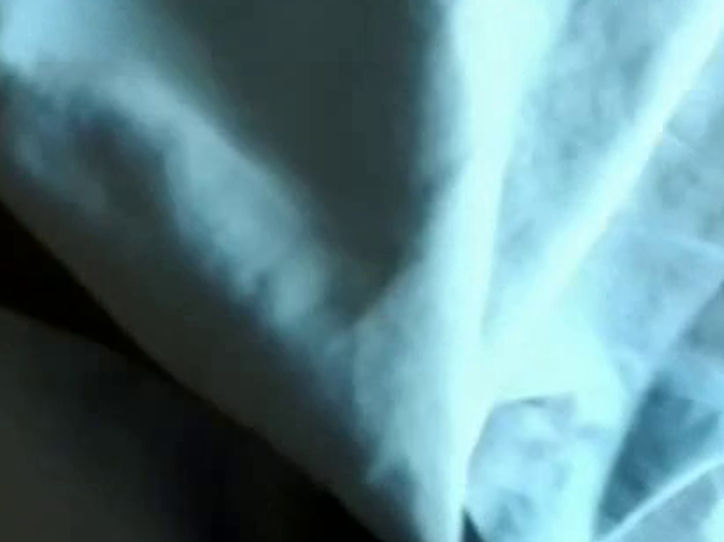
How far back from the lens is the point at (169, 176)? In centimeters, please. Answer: It's 14.5 cm away.
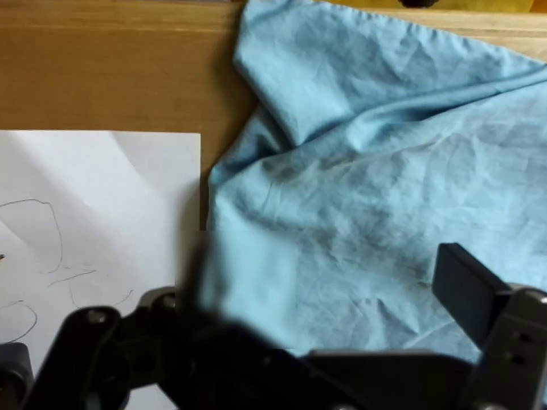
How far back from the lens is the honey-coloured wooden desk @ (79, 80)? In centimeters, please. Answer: It's 21.6 cm away.
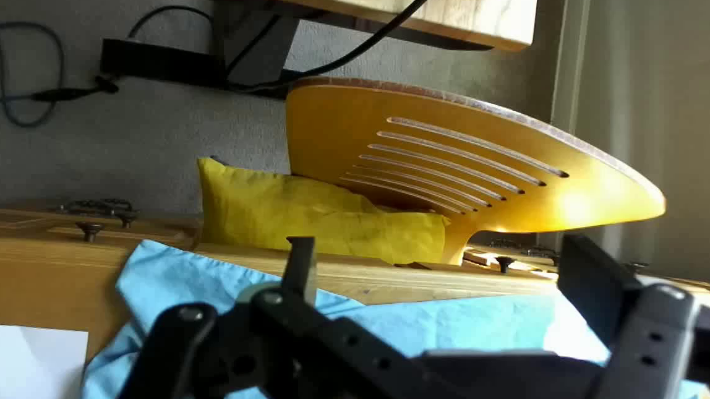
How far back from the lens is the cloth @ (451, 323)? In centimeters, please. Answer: It's 44.7 cm away.
